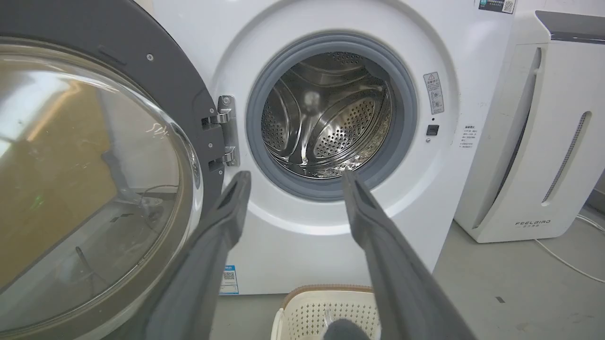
How far is it from the point at <279, 318> over to the point at <272, 285>?
a: 17.6 cm
b: 8.5 cm
a
Which is at less depth: the point at <279, 318> or the point at <547, 297>?
a: the point at <279, 318>
b: the point at <547, 297>
a
The point at <486, 46> — depth?
a: 60.6 cm
b: 39.1 cm
b
